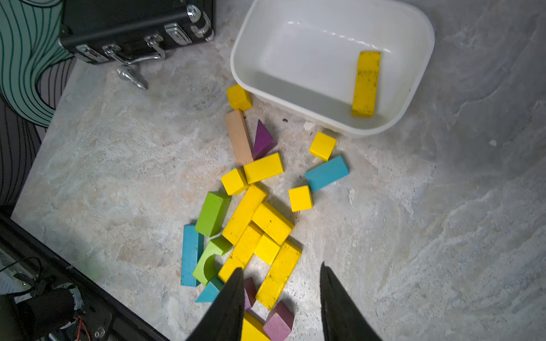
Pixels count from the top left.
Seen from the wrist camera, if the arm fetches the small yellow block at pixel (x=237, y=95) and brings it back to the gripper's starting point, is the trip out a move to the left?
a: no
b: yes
b
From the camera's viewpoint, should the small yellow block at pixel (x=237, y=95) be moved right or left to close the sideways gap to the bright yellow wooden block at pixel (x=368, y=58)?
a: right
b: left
a
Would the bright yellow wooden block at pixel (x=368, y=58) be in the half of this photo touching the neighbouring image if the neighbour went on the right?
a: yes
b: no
a
